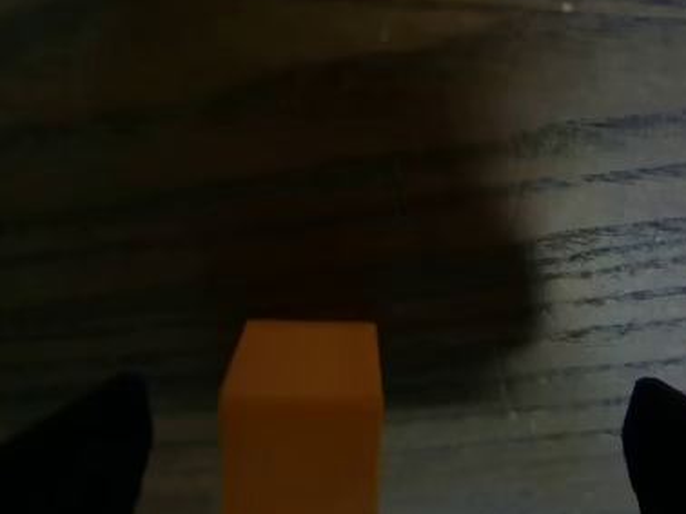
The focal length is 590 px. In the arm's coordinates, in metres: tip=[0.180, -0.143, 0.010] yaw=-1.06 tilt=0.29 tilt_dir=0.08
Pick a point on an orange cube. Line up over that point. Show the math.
Orange cube: at (303, 415)
Where the gripper would land: (380, 413)
Offset right in the image ~ -0.012 m
Offset up in the image ~ 0.008 m
Image right, in the arm's axes = (cos(yaw), sin(yaw)) = (cos(-1.06), sin(-1.06)) = (0.489, -0.872)
Image up, in the arm's axes = (-sin(yaw), cos(yaw)) = (0.872, 0.489)
Move = offset right * image right + offset up * image up = -0.012 * (0.489, -0.872) + 0.008 * (0.872, 0.489) = (0.001, 0.014) m
Goal = tip + move = (0.180, -0.143) + (0.001, 0.014) = (0.181, -0.129) m
Distance to move = sqrt(0.001**2 + 0.014**2) = 0.014 m
Already lined up (within 0.02 m)? 0.014 < 0.02, so yes
